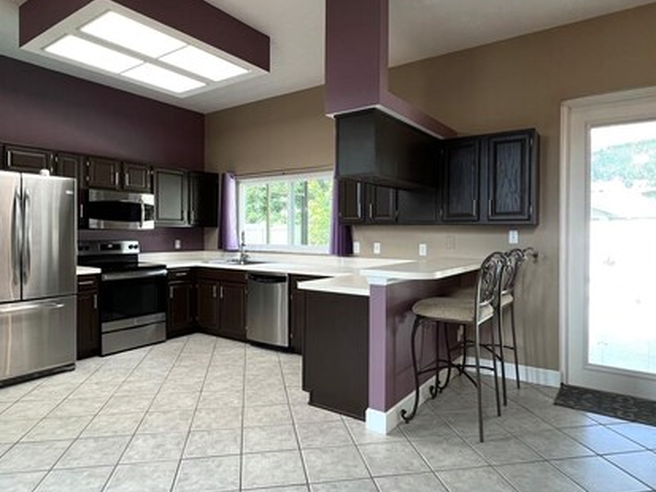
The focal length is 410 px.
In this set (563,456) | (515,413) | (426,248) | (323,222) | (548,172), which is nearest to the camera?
(563,456)

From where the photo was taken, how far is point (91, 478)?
2101 millimetres

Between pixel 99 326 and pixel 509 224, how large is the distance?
4042 mm

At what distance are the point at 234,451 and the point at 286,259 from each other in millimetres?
3067

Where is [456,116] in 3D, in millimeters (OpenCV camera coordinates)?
(1233, -1254, 3996)

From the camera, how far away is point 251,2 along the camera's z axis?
3.07 metres

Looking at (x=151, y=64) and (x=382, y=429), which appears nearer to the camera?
(x=382, y=429)

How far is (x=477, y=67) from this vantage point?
387 cm

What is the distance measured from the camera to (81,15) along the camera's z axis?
8.45 ft

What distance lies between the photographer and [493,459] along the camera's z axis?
236cm

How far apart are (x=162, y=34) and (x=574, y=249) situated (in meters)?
3.58

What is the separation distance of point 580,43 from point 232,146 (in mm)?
4111

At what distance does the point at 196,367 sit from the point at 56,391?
111cm

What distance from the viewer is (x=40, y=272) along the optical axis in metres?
3.54

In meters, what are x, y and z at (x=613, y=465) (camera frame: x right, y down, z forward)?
(1.55, 1.19, 2.32)

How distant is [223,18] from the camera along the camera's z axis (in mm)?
3191

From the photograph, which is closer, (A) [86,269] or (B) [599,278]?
(B) [599,278]

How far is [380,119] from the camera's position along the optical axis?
9.26ft

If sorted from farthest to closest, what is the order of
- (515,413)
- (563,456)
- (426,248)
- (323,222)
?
1. (323,222)
2. (426,248)
3. (515,413)
4. (563,456)

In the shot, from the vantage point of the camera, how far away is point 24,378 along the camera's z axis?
3.46 metres

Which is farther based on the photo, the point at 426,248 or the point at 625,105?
the point at 426,248

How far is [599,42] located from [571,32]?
0.79 ft

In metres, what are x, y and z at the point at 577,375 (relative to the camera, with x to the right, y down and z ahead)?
(2.05, 1.06, 3.49)
